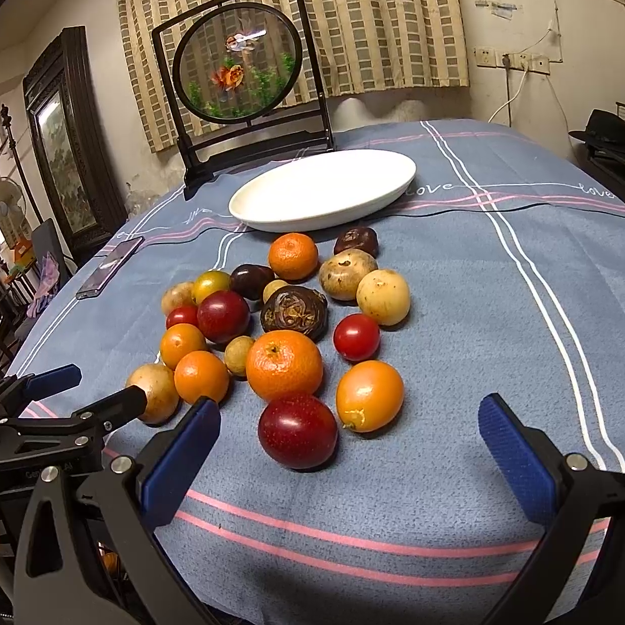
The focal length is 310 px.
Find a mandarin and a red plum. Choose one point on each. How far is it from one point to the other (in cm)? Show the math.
Mandarin: pixel (284, 365), depth ≈ 16.0 cm
Red plum: pixel (299, 429), depth ≈ 13.0 cm
Gap in the image plane ≈ 2.7 cm
Depth gap = 16.0 - 13.0 = 3.0 cm
Straight-line distance = √(gap in the image plane² + depth gap²) = √(2.7² + 3.0²) = 4.0 cm
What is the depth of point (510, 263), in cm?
23.5
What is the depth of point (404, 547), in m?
0.101
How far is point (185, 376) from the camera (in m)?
0.168
